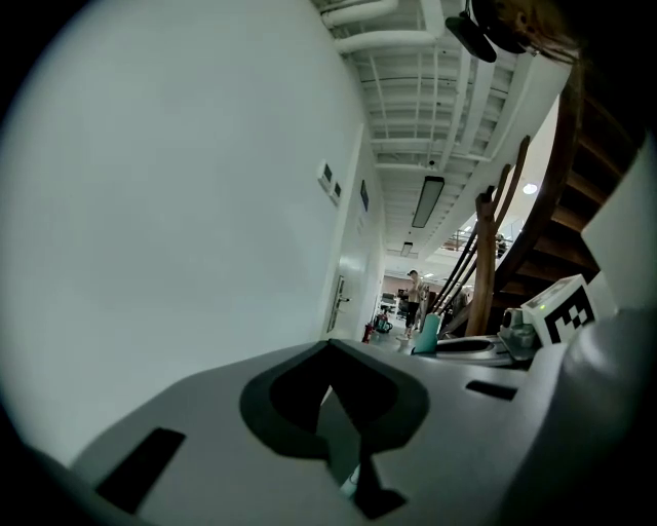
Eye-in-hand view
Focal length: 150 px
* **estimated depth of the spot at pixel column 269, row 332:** 0.40 metres
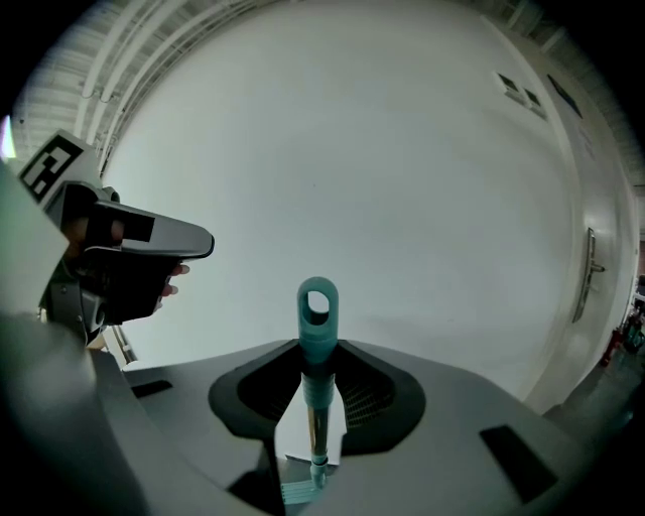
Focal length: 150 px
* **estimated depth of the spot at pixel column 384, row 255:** 0.22 metres
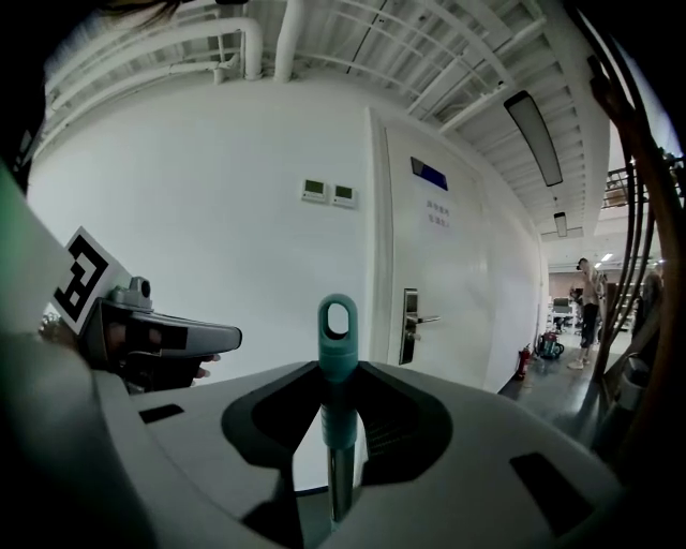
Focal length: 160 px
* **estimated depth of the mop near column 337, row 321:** 0.55 metres
